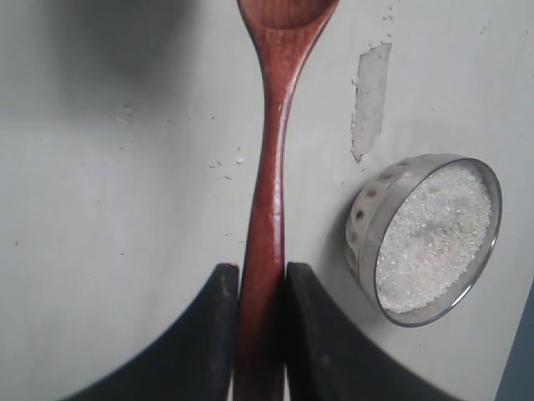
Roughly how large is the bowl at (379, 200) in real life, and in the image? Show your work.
Real size ≈ 12.9 cm
Opposite edges: (384, 314), (454, 154)
Apparent size = sqrt((454 - 384)^2 + (314 - 154)^2) = 175 px
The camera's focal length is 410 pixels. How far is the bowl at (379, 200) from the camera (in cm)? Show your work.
Distance = focal length * real size / apparent size = 410 * 12.9 / 175 = 30.2 cm
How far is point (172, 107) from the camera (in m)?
0.246
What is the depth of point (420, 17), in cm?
32.2
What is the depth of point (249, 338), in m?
0.096
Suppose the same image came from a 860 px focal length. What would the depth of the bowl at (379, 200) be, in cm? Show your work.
Distance = focal length * real size / apparent size = 860 * 12.9 / 175 = 63.4 cm
